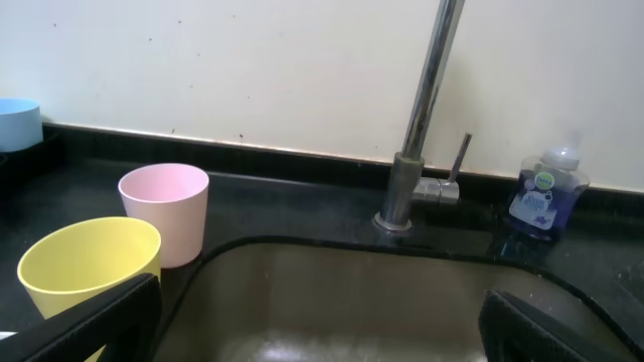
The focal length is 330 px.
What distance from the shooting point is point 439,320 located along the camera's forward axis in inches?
11.65

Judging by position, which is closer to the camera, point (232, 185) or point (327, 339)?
point (327, 339)

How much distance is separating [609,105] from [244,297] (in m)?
0.573

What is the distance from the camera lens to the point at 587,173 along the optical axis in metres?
0.529

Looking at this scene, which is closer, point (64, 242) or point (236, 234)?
point (64, 242)

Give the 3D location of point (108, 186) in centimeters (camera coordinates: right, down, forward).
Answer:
(-27.2, 0.2, 41.4)

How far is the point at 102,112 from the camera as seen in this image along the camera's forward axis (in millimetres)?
529

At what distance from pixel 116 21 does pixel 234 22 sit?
0.172 metres

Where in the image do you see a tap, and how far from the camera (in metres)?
(423, 132), 0.403 metres

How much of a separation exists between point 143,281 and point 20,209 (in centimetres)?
39.6

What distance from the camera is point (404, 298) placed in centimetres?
31.0

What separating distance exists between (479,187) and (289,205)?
0.305m

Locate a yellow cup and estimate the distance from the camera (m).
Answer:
(92, 272), 0.250 m

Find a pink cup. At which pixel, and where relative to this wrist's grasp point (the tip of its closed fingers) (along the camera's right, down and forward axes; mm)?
(166, 210), offset (-135, -7, 185)

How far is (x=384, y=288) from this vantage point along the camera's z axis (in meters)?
0.317

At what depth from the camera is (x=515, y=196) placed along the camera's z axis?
0.476 m

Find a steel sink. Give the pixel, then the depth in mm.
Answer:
(403, 303), 306 mm

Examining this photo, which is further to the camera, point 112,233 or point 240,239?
point 240,239

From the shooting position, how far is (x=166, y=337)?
25.0 centimetres

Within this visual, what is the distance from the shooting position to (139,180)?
32.0cm

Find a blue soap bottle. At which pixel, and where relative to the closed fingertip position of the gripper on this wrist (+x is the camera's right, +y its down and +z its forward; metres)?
[545,194], offset (0.297, -0.016, 0.336)

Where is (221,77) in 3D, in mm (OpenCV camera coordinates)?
(-154, -165, 504)
